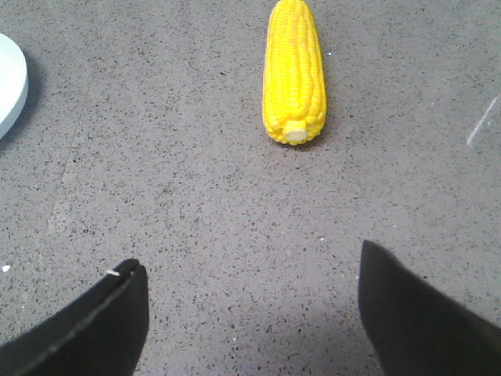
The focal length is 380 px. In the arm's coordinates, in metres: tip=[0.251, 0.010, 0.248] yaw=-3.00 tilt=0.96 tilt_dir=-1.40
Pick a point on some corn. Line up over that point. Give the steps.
Corn: at (295, 72)
Going straight down, the gripper lands at: (268, 366)
Gap right in the picture ≈ 0.030 m
Gap up in the picture ≈ 0.198 m
Picture right, in the arm's axes = (cos(yaw), sin(yaw)) = (cos(-3.00), sin(-3.00)) = (-0.990, -0.141)
Picture up, in the arm's axes = (-sin(yaw), cos(yaw)) = (0.141, -0.990)
Move = gap right · picture right + gap up · picture up = 0.030 · (-0.990, -0.141) + 0.198 · (0.141, -0.990) = (-0.002, -0.200) m
Target = tip + move = (0.251, 0.010) + (-0.002, -0.200) = (0.249, -0.190) m
Length of the move = √((-0.002)² + (-0.200)²) = 0.200 m
Lined up to begin with (within 0.02 m)? 0.200 ≥ 0.02, so no
